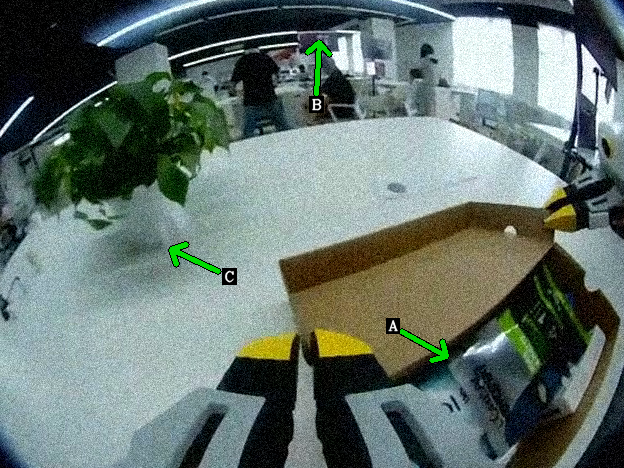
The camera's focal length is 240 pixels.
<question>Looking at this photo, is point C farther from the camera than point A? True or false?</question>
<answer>true</answer>
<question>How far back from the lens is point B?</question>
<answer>2.431 meters</answer>
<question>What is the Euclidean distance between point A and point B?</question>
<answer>3.510 meters</answer>
